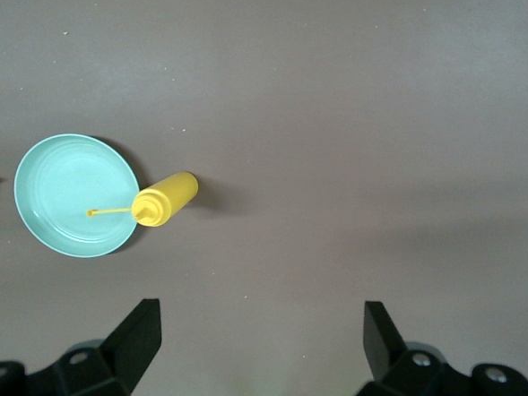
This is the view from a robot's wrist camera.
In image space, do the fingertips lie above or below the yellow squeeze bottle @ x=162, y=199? below
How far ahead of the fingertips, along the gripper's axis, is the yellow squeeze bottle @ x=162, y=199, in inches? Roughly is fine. 10 inches
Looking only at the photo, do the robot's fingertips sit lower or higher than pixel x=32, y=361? higher
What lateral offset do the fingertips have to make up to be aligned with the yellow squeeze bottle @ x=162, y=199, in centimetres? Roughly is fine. left 14 centimetres
